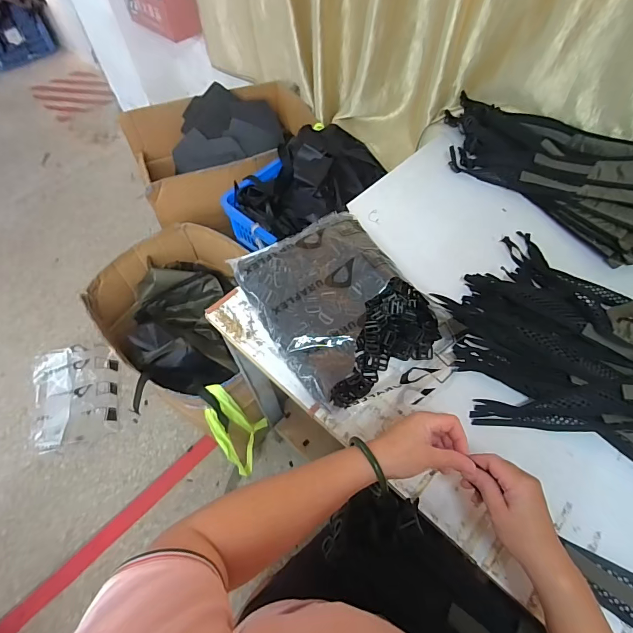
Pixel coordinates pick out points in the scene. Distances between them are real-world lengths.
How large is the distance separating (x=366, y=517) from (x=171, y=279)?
35.54 inches

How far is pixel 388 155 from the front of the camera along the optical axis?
112.7 cm

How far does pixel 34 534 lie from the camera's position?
1.160m

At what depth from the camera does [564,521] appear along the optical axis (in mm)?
489

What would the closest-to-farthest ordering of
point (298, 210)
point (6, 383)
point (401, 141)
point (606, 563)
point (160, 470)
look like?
point (606, 563), point (298, 210), point (401, 141), point (160, 470), point (6, 383)

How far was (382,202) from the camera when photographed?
813 millimetres

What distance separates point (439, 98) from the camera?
3.109 ft

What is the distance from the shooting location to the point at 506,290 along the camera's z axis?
660 millimetres

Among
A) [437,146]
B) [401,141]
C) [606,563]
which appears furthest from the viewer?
[401,141]

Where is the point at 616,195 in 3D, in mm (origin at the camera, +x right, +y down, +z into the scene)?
(623, -252, 740)

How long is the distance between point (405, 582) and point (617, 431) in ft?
1.224

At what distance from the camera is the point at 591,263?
0.705 meters

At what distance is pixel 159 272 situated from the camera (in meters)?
1.119

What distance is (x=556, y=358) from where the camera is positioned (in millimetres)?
566

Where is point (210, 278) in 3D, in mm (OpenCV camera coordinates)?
(-328, -122, 1238)

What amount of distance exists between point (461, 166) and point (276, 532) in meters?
0.829

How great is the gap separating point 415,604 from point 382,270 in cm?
47.3

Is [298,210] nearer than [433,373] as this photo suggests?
No

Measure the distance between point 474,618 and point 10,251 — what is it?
6.866 ft

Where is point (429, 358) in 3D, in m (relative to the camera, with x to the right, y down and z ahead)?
(0.184, 0.068, 0.599)

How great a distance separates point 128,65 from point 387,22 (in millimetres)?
1350

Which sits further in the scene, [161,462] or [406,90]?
[161,462]

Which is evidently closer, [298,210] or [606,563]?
[606,563]
